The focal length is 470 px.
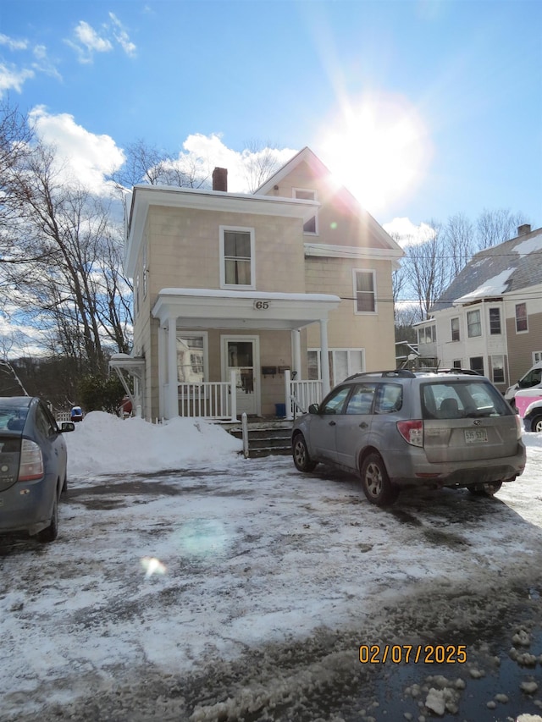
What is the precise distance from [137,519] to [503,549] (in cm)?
383

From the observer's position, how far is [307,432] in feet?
25.9

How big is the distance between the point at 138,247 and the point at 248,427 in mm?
8054

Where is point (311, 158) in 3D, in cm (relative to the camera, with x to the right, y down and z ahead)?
(145, -732, 1709)

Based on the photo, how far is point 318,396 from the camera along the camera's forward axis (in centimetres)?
1279

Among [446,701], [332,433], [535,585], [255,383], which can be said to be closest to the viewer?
[446,701]

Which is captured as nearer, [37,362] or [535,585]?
[535,585]

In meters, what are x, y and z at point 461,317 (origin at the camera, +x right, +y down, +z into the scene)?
(12.45, -2.83, 30.95)

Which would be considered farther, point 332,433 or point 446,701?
point 332,433

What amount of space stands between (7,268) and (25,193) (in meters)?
3.42

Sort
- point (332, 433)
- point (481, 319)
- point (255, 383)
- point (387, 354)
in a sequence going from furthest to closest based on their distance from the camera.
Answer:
point (481, 319) > point (387, 354) > point (255, 383) > point (332, 433)

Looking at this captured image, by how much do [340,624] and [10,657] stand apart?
6.41 ft

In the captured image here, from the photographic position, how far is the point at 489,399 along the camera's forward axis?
5594 mm

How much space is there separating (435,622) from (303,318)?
992cm

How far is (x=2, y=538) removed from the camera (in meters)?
4.77

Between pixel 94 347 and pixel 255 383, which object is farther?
pixel 94 347

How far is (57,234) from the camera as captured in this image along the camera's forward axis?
94.0 ft

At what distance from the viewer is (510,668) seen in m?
2.55

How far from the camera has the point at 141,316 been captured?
626 inches

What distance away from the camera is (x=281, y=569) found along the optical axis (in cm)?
389

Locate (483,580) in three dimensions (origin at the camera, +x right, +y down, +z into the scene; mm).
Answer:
(1633, 1689, 3641)

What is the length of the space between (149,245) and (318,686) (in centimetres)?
1202

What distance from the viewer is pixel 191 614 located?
3156 millimetres
